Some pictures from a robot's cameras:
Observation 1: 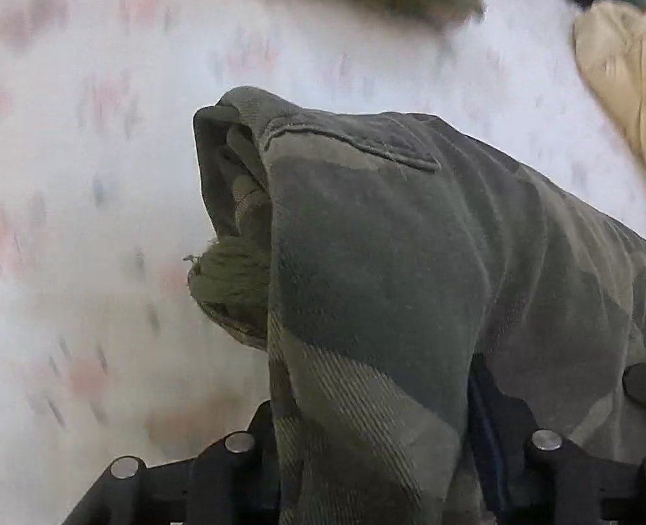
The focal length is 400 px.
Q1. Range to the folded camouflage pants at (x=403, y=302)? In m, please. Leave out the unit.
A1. 0.093

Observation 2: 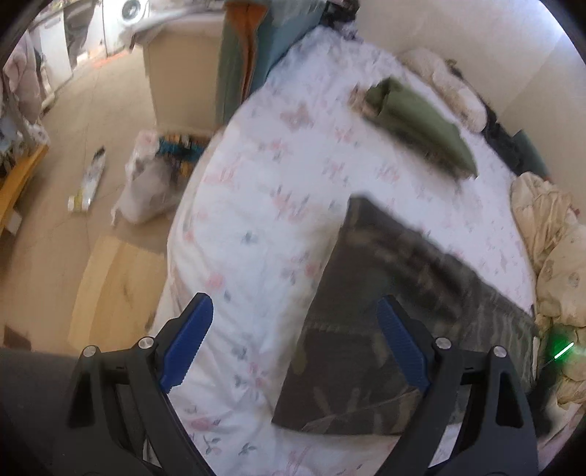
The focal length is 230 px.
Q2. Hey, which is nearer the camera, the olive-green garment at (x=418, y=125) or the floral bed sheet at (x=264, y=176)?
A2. floral bed sheet

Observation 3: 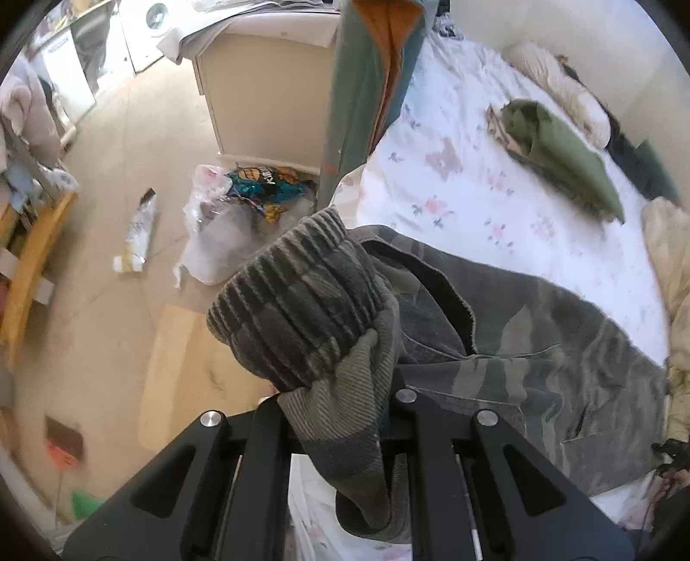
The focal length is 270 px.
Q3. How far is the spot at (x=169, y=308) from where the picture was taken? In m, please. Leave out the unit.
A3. 0.502

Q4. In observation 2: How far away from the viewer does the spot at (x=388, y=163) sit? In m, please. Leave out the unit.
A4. 0.379

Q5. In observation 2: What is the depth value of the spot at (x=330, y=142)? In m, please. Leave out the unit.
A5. 0.355

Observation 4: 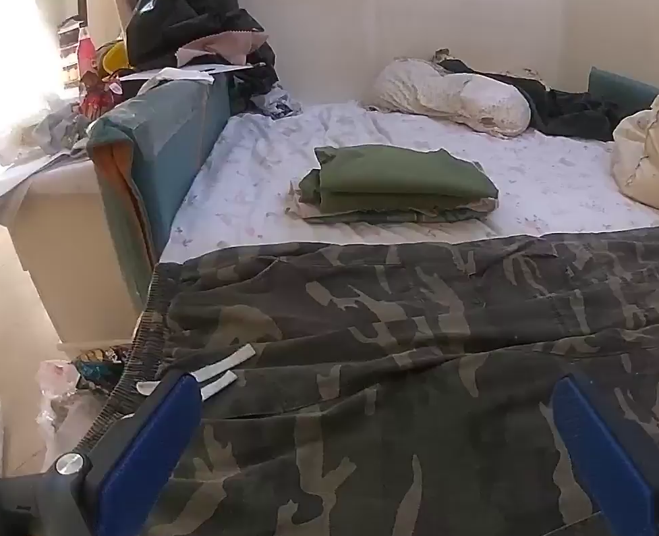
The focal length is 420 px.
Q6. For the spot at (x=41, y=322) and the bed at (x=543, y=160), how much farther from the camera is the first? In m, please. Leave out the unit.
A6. 0.208

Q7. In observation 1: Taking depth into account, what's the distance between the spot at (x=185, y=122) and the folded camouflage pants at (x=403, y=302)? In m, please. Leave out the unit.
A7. 0.208

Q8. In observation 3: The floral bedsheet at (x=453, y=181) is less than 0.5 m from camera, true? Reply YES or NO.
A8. YES

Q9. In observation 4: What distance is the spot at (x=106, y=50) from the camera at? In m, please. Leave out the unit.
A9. 1.013

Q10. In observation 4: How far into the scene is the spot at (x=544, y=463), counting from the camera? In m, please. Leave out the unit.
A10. 0.274

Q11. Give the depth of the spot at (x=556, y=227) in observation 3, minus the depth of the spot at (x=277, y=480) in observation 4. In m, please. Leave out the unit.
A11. 0.045

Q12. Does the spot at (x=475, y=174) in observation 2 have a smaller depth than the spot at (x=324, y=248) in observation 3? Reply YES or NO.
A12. NO

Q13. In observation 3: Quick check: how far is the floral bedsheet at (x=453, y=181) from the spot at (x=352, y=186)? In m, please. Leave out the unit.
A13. 0.129

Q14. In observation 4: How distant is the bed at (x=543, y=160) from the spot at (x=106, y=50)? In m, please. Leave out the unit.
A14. 1.301

